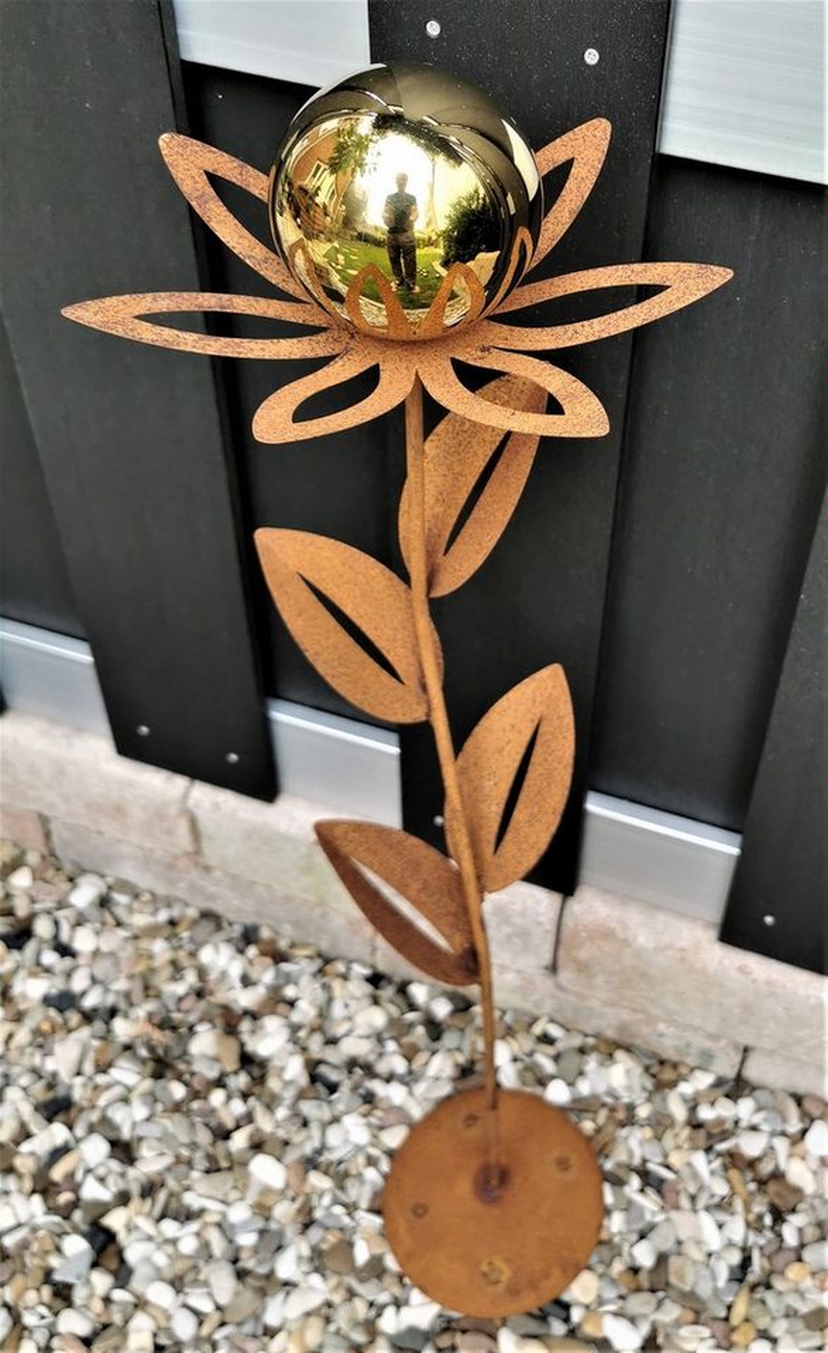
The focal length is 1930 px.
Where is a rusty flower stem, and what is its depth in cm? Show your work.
Location: (445, 737)
Endpoints: (416, 377), (495, 1160)
Apparent size = √((495 − 416)² + (1160 − 377)²) = 787 px
Actual size ≈ 44.3 cm
Distance = focal length × actual size / apparent size = 1930 × 44.3 / 787 = 108.6 cm
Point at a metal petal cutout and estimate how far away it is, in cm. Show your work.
Location: (210, 346)
Endpoints: (61, 312), (346, 337)
Apparent size = √((346 − 61)² + (337 − 312)²) = 286 px
Actual size ≈ 13.9 cm
Distance = focal length × actual size / apparent size = 1930 × 13.9 / 286 = 93.8 cm
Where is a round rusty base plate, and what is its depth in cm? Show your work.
Location: (492, 1208)
Endpoints: (442, 1304), (546, 1104)
Apparent size = √((546 − 442)² + (1304 − 1104)²) = 225 px
Actual size ≈ 16.0 cm
Distance = focal length × actual size / apparent size = 1930 × 16.0 / 225 = 137.2 cm
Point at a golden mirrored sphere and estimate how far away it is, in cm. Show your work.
Location: (405, 202)
Endpoints: (320, 95), (490, 309)
Apparent size = √((490 − 320)² + (309 − 95)²) = 273 px
Actual size ≈ 12.2 cm
Distance = focal length × actual size / apparent size = 1930 × 12.2 / 273 = 86.2 cm
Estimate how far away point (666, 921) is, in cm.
139.3
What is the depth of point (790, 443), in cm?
113.2
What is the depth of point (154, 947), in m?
1.568
